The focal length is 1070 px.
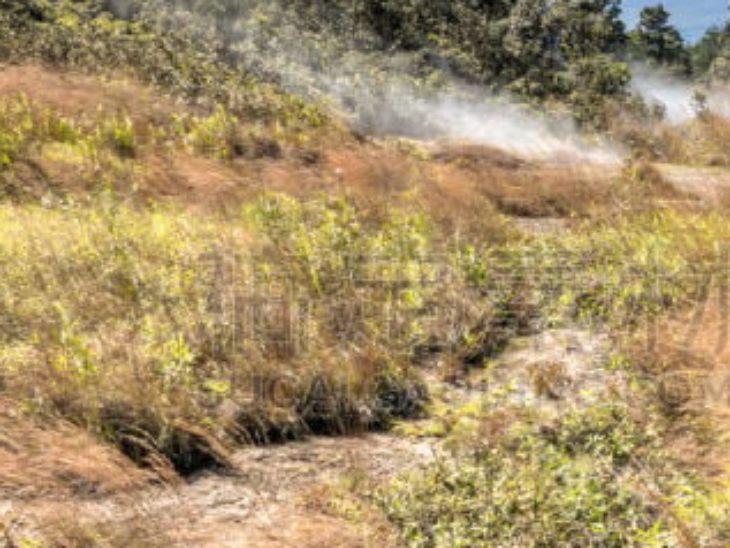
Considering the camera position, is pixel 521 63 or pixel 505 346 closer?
pixel 505 346

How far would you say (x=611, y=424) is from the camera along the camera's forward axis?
5.91 metres

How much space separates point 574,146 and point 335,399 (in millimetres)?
12145

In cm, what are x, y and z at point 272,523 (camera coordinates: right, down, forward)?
(-42, 117, 500)

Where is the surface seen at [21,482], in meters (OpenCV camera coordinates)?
(-1.70, 1.05, 5.48)

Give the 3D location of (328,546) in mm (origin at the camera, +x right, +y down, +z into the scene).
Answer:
(-150, 1152, 4473)

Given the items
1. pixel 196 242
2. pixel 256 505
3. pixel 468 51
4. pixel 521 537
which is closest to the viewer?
pixel 521 537

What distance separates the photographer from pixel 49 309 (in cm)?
749

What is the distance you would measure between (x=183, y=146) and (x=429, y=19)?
10866mm

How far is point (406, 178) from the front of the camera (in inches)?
473

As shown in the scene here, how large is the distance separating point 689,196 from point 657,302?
4782 mm

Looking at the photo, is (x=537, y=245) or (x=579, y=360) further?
(x=537, y=245)

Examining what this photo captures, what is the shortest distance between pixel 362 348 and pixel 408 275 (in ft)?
5.60

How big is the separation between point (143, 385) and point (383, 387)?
155 centimetres

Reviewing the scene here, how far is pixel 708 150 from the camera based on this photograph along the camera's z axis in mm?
17982

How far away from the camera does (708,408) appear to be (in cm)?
547

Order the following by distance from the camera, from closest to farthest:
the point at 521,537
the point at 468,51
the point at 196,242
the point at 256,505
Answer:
the point at 521,537 → the point at 256,505 → the point at 196,242 → the point at 468,51

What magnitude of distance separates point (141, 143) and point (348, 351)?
24.9ft

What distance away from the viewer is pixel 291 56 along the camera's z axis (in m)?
19.6

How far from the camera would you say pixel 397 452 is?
615 cm

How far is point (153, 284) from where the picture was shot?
26.3ft

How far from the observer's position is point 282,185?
1141cm
